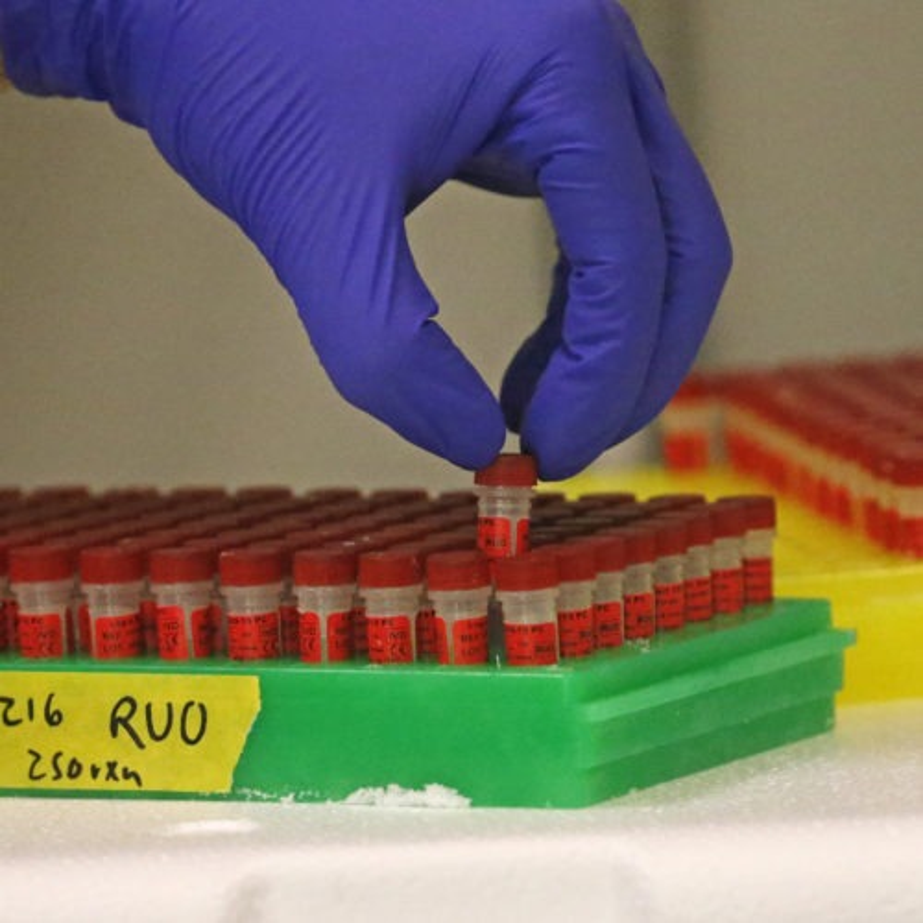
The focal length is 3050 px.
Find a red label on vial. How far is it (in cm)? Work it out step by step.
Pixel: (183, 632)
Endpoints: (157, 634), (211, 630)
Size in pixels = √((211 - 157)² + (634 - 630)²) = 54 px
Real size ≈ 1.1 cm
Distance = focal length · real size / size in pixels = 3050 · 1.1 / 54 = 62.1 cm
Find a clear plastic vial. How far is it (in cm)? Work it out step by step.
Pixel: (460, 606)
Endpoints: (456, 552), (464, 663)
Size in pixels = √((464 - 456)² + (663 - 552)²) = 111 px
Real size ≈ 2.2 cm
Distance = focal length · real size / size in pixels = 3050 · 2.2 / 111 = 60.5 cm
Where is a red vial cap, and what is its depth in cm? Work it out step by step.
Pixel: (456, 571)
Endpoints: (427, 571), (490, 571)
Size in pixels = 490 - 427 = 63 px
Real size ≈ 1.3 cm
Distance = focal length · real size / size in pixels = 3050 · 1.3 / 63 = 62.9 cm
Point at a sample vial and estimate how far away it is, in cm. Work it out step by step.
Pixel: (608, 589)
Endpoints: (608, 536), (608, 647)
Size in pixels = 647 - 536 = 111 px
Real size ≈ 2.3 cm
Distance = focal length · real size / size in pixels = 3050 · 2.3 / 111 = 63.2 cm
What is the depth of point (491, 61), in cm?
61.5
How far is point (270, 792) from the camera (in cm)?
61.1
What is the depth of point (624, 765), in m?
0.606
